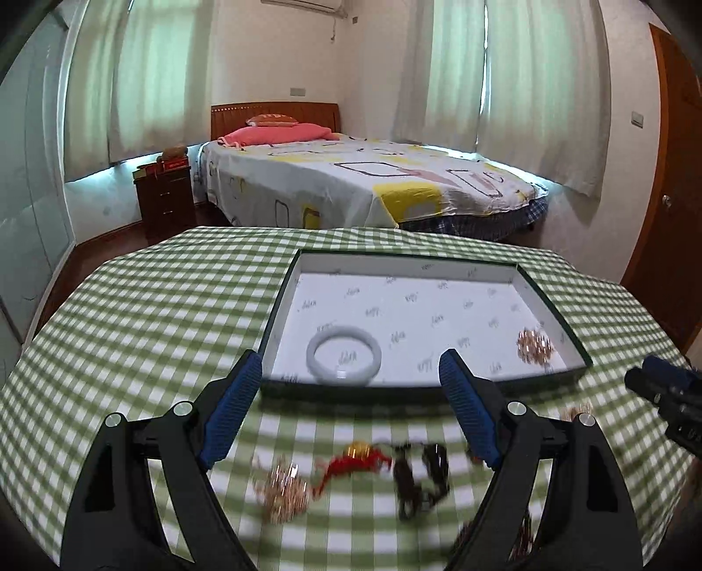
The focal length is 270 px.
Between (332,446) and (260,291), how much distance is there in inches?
8.57

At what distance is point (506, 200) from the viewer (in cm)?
98.7

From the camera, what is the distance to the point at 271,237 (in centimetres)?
45.6

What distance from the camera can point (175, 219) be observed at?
5.652 feet

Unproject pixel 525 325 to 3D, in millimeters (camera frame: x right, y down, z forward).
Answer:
(225, 54, 295)

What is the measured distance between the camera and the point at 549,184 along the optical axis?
1.280 m

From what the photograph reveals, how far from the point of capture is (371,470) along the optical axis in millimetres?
158

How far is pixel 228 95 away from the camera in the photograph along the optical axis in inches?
70.77

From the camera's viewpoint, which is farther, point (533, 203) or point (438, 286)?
point (533, 203)

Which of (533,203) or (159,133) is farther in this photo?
(159,133)

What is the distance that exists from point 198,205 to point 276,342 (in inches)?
89.86

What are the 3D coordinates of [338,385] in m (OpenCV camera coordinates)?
(-0.009, 0.073, 0.184)

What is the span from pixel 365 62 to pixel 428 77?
905mm

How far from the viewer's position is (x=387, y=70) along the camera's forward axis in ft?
6.171

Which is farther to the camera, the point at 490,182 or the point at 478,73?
the point at 478,73

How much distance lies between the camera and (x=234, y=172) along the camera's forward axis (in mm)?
1168

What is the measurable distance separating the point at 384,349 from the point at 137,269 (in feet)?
1.390
